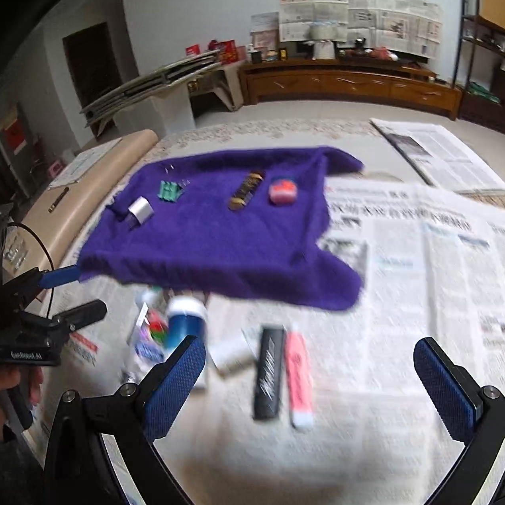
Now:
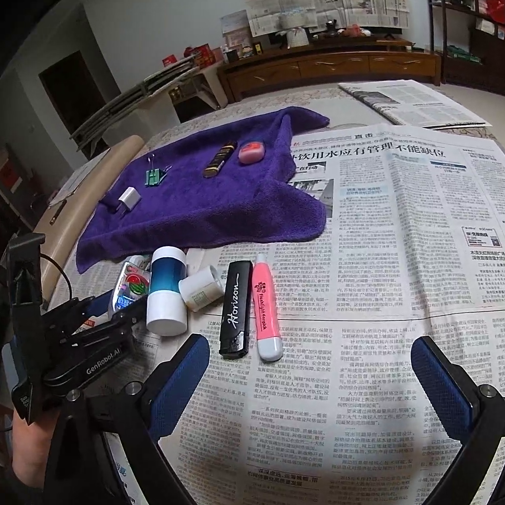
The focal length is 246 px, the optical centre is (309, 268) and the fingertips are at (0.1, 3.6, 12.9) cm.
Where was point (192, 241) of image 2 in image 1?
[217, 289]
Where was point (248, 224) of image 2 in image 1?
[284, 288]
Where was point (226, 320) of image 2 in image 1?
[259, 386]
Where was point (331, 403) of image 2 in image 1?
[353, 466]
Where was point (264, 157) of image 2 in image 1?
[296, 201]
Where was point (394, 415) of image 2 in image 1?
[403, 477]
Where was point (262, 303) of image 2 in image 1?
[297, 375]
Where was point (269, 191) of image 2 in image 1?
[312, 261]
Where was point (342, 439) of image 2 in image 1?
[359, 493]
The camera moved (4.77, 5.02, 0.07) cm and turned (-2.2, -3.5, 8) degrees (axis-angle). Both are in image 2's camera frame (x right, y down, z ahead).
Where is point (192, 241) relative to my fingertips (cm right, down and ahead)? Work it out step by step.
Same point in image 1: (217, 289)
Lens distortion: too large to triangulate
Estimated depth ≈ 22.7 cm
Right of the camera ≈ -11.7 cm
Down from the camera ≈ -2.7 cm
Offset = (right, down, depth) - fingertips = (-11.7, -2.7, 22.7) - (0.1, 3.6, 12.9) = (-11.8, -6.3, 9.8) cm
Between the fingers? no
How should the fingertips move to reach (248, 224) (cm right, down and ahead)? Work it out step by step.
Same point in image 1: (284, 288)
Lens distortion: small
Corrected for the turn = (284, 288) rotated by (2.2, 3.5, -8) degrees = (301, 281)
Disparity in y = 281 - 224 = 57 px
Pixels from centre = 281 - 268 = 13 px
Depth = (focal length × move down - pixels from centre × move ahead) / disparity = (246 × 5.02 - 13 × 0.07) / 57 = (1234.92 - 0.91) / 57 = 1234.01 / 57 = 21.6 cm
Right of the camera ≈ -5.5 cm
Down from the camera ≈ -4.0 cm
Offset = (right, down, depth) - fingertips = (-5.5, -4.0, 21.6) - (0.1, 3.6, 12.9) = (-5.6, -7.6, 8.7) cm
Between the fingers? no
